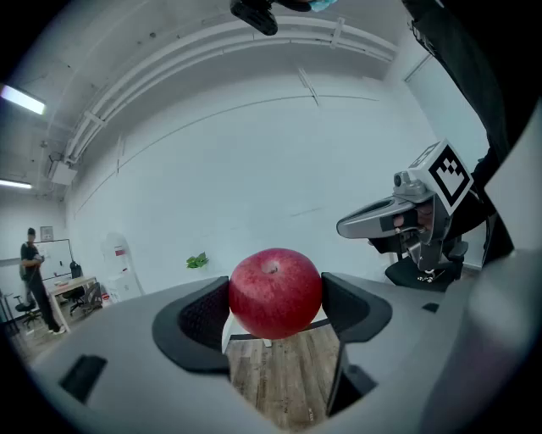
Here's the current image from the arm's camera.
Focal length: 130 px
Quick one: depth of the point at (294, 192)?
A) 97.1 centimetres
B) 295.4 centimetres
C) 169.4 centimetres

A

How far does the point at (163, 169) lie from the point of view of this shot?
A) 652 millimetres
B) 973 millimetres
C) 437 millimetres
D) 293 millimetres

B

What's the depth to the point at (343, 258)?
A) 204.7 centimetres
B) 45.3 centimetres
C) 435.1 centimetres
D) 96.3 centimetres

D

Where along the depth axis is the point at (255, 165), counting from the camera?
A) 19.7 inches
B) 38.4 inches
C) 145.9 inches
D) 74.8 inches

B

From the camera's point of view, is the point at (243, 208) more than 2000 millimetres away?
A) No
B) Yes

A

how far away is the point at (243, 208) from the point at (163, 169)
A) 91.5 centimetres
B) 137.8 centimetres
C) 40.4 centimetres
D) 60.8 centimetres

A

